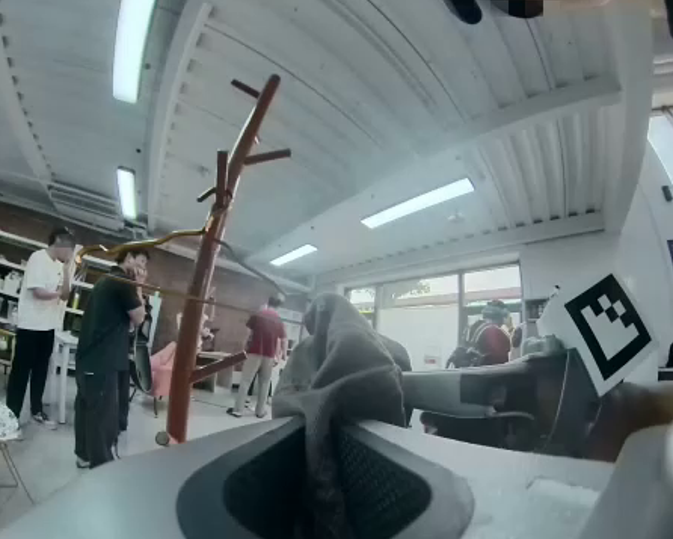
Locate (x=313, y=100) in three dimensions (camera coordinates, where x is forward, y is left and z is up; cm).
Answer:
(165.7, 16.9, 137.5)

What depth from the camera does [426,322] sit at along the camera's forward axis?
3.432m

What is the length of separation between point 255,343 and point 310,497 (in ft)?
10.114

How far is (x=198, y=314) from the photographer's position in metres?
0.303

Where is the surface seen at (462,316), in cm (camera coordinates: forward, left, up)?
(308.4, -185.7, -64.6)

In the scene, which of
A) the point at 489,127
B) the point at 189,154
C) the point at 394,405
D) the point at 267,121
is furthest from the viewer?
the point at 189,154

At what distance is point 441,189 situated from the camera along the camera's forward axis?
1898 mm

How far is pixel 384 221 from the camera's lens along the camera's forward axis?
98.04 inches

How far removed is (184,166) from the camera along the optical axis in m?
2.369

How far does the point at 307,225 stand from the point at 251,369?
87.94 inches

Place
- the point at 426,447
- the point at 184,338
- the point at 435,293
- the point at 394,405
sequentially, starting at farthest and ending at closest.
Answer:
the point at 435,293 > the point at 184,338 > the point at 394,405 > the point at 426,447

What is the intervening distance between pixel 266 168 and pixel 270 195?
1.582ft

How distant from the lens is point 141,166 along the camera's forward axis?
7.364ft

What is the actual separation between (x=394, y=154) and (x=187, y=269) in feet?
13.177

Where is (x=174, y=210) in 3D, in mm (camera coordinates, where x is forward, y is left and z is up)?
(3204, 2605, 1031)

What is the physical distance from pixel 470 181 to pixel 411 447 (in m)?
2.168

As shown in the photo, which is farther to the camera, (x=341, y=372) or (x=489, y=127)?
(x=489, y=127)

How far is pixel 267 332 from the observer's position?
2.891 meters

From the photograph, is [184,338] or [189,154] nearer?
[184,338]

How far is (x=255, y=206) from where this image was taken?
10.142 feet

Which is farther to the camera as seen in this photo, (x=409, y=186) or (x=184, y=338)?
(x=409, y=186)

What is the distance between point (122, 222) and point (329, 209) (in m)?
3.545

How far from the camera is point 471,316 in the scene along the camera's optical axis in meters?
3.005
